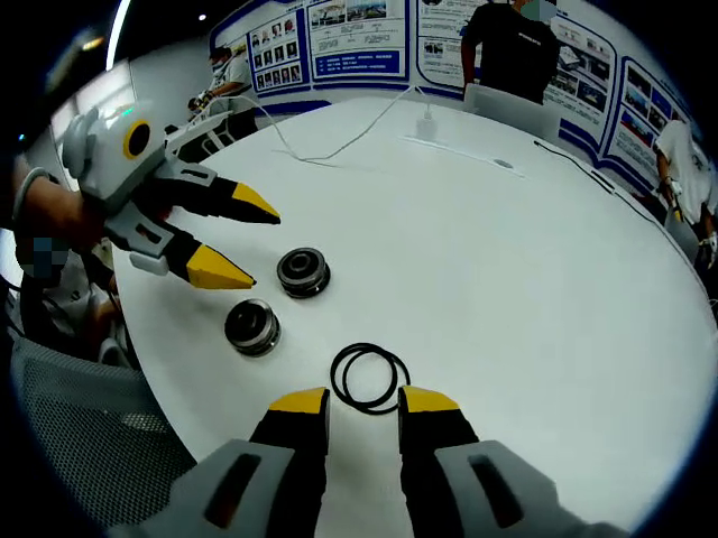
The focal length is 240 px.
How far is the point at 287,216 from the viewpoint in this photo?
0.267 meters

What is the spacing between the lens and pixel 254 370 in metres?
0.151

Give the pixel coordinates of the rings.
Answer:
(370, 378)

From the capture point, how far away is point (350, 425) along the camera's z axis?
0.127 meters

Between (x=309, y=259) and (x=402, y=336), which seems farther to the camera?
(x=309, y=259)

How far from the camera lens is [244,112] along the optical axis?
5.220ft

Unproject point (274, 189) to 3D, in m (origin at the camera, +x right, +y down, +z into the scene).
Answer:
(-0.131, -0.128, 0.314)

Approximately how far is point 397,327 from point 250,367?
0.376ft

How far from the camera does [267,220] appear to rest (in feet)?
0.598

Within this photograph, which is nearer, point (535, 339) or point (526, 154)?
point (535, 339)

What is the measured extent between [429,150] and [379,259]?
311 mm

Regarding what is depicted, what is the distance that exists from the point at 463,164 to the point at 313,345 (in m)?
0.383

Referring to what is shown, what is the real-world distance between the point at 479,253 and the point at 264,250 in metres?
0.220

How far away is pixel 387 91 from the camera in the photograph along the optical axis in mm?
1749

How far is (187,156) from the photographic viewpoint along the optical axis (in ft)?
4.508

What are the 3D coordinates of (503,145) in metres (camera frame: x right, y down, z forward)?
(0.367, -0.346, 0.471)

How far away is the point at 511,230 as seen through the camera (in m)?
0.241

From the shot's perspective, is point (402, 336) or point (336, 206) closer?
point (402, 336)
